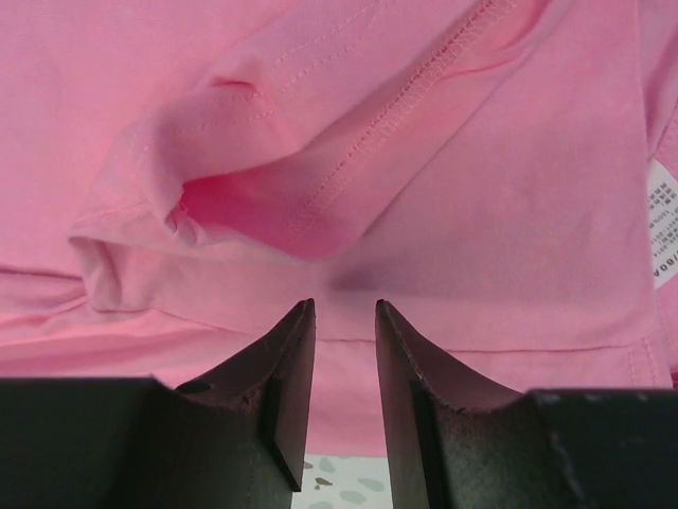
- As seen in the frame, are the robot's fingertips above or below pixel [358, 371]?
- In the frame, the robot's fingertips are above pixel [358, 371].
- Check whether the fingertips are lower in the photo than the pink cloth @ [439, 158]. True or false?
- True.
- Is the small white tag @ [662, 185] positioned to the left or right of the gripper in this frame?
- Pretty sure it's right.
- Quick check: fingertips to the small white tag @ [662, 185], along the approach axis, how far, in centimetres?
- Approximately 2.6 cm.
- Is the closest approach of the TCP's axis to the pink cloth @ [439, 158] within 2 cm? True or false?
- false
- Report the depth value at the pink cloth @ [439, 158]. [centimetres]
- Roughly 13.9 cm.
